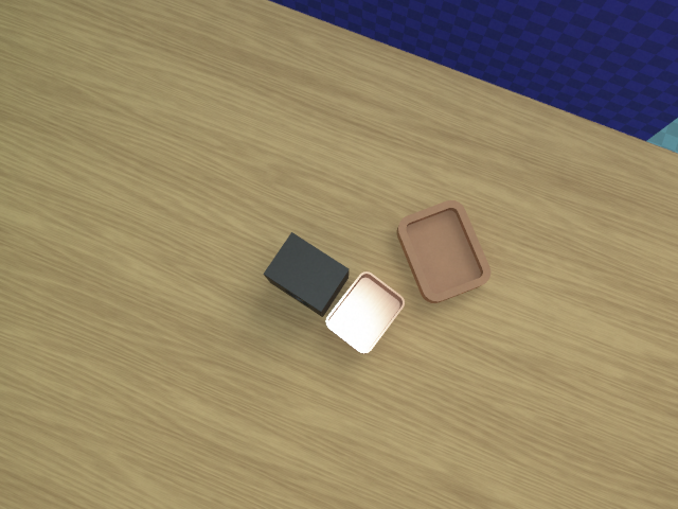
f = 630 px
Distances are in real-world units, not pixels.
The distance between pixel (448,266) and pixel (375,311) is 8 centimetres.
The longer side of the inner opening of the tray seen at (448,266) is 7 centimetres.
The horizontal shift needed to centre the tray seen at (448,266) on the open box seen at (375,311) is 10 centimetres.
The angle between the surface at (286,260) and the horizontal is 0 deg.
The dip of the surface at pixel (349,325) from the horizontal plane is 0 deg.
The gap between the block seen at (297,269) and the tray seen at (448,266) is 6 centimetres.
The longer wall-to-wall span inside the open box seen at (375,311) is 6 centimetres.
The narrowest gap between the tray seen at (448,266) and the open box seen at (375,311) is 2 centimetres.
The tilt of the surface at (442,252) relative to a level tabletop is 0 deg.
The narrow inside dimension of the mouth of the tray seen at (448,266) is 5 centimetres.
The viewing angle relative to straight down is 10 deg.
